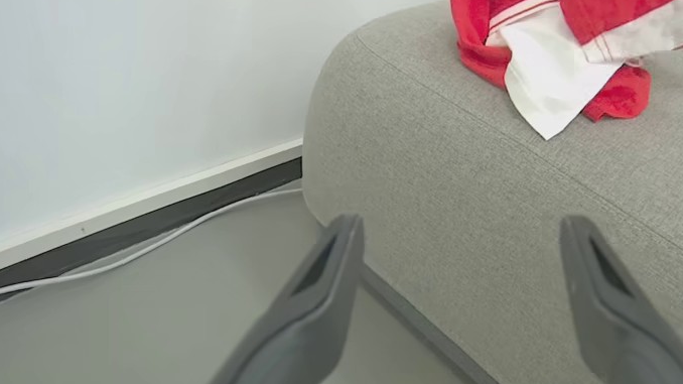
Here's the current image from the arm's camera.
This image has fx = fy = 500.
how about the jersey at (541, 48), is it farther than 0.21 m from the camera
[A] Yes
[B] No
A

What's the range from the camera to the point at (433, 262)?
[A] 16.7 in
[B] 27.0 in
A

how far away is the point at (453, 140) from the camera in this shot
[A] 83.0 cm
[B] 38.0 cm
B

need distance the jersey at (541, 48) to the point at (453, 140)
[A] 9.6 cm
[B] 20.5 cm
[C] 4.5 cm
A

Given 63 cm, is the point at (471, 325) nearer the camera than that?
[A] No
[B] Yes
B

